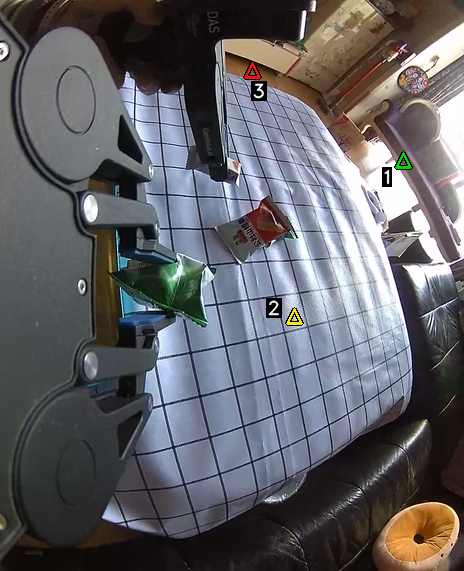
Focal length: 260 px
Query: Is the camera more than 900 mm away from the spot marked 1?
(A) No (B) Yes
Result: B
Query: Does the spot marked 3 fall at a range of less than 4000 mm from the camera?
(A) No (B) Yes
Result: B
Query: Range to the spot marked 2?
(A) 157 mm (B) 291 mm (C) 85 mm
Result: B
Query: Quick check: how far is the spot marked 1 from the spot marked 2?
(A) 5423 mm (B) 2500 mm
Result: B
